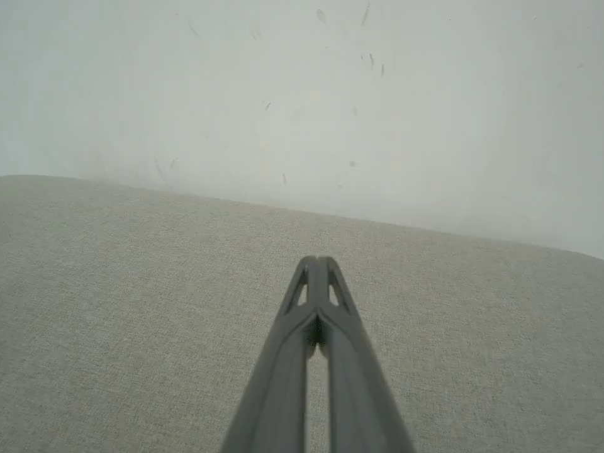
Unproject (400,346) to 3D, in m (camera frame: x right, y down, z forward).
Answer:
(0.085, 0.103, 0.263)

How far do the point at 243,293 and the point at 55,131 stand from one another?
617 mm

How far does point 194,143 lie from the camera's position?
1.906 feet

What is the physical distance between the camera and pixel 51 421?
209 millimetres

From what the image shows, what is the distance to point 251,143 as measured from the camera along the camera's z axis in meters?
0.551

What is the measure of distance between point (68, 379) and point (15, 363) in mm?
49

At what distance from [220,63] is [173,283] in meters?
0.350

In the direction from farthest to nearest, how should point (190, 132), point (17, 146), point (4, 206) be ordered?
point (17, 146) → point (190, 132) → point (4, 206)

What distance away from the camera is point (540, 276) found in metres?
0.350

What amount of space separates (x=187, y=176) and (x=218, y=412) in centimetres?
50.6

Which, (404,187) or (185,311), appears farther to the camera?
(404,187)

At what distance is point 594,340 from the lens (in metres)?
0.277

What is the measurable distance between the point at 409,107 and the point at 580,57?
221 millimetres

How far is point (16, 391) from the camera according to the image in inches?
8.78

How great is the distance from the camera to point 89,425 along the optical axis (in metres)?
0.208

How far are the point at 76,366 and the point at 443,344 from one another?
0.975 ft

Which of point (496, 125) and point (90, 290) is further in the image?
point (496, 125)

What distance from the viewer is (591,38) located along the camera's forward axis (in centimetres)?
35.1

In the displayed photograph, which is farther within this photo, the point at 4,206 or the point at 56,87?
the point at 56,87

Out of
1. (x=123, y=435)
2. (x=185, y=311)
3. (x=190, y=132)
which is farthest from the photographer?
(x=190, y=132)

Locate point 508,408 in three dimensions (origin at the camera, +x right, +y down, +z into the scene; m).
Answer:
(0.156, 0.138, 0.222)

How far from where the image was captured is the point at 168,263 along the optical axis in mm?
337

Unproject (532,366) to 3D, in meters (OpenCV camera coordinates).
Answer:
(0.198, 0.121, 0.251)
